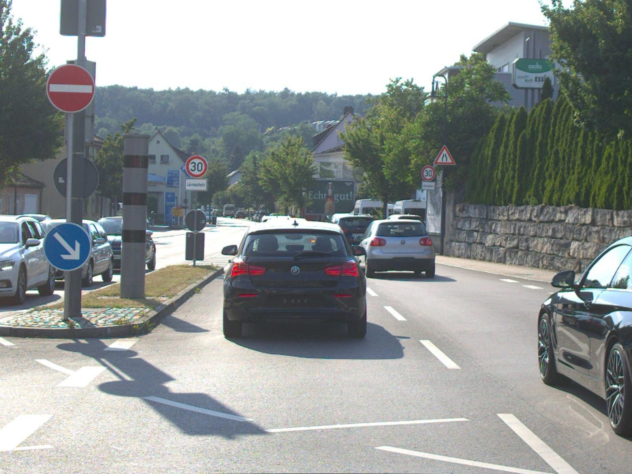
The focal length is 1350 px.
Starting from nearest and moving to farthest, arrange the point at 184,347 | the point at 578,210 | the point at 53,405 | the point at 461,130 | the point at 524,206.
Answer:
the point at 53,405 < the point at 184,347 < the point at 578,210 < the point at 524,206 < the point at 461,130

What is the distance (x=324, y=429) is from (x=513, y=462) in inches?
65.6

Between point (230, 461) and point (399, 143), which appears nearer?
point (230, 461)

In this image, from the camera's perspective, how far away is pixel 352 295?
15.7m

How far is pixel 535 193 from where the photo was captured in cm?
4364

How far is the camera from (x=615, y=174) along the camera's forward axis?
36.2m

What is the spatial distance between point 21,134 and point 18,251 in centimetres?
3726

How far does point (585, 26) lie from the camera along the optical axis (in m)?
29.8

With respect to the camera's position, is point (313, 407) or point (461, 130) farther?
point (461, 130)

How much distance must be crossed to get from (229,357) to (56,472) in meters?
6.52

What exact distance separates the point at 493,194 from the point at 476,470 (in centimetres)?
4130

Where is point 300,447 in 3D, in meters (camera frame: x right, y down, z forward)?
(-0.10, 1.39, 8.99)

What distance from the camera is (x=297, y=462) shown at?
8.36 m

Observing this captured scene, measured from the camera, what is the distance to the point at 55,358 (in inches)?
554

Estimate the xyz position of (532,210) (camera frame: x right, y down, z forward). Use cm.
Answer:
(688, -82, 4297)

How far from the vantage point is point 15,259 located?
2164 centimetres

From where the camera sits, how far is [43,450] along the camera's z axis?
8758 millimetres

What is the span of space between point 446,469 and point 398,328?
32.4 ft

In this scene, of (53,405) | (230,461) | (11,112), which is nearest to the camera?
(230,461)

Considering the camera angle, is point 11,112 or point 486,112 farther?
point 11,112

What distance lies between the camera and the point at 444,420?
402 inches

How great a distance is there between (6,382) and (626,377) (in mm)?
5657

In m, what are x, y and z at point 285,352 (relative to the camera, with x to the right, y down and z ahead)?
(-0.34, 1.27, 14.96)
